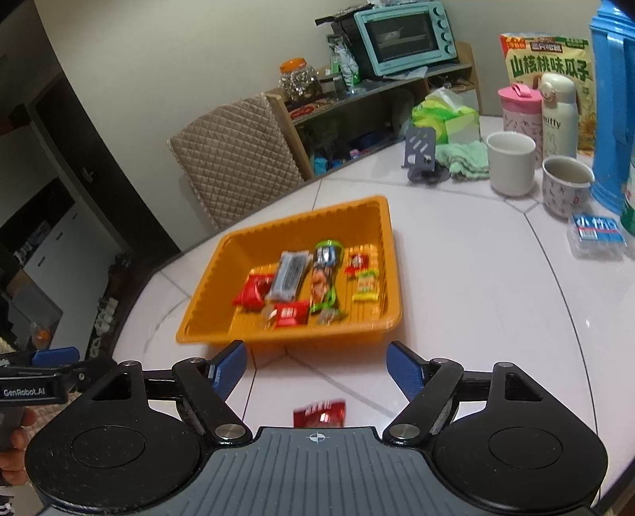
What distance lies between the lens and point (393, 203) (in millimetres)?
492

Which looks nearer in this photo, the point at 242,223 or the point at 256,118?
the point at 242,223

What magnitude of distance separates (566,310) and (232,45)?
142.3cm

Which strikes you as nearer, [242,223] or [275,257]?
[275,257]

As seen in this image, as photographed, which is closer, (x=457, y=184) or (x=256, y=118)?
(x=457, y=184)

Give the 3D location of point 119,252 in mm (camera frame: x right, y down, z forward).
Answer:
(-2181, -246, 2730)

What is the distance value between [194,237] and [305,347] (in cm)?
134.9

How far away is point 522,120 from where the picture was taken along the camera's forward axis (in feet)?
1.202

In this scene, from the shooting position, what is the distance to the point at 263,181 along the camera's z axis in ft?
3.869

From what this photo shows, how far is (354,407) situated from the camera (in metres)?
0.282

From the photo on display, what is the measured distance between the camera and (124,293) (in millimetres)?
2220

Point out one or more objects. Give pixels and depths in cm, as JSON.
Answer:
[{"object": "snacks", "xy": [313, 286], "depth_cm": 39.0}]

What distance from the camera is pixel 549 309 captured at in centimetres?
26.0

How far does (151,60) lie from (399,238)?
4.300 ft

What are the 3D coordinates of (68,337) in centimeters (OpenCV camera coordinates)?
(-187.5, 47.5, 160.0)

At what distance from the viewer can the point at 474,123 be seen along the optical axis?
505 millimetres

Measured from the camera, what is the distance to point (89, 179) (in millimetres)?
2276

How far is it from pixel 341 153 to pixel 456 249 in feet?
3.359
